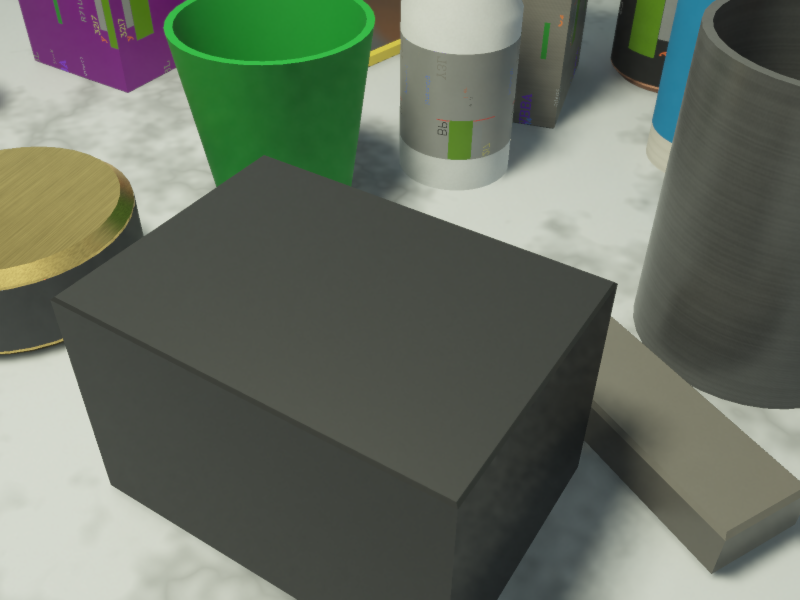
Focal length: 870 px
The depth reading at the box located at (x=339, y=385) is 18.3 centimetres.
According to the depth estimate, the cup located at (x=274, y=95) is 29.7 centimetres from the camera.
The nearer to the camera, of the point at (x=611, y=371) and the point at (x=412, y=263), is the point at (x=412, y=263).
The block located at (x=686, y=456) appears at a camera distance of 23.8 centimetres.
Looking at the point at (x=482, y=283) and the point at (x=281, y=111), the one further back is the point at (x=281, y=111).
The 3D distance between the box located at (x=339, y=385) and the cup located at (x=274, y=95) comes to 14.7 centimetres.
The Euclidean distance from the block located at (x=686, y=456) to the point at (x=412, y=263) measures 9.4 centimetres.
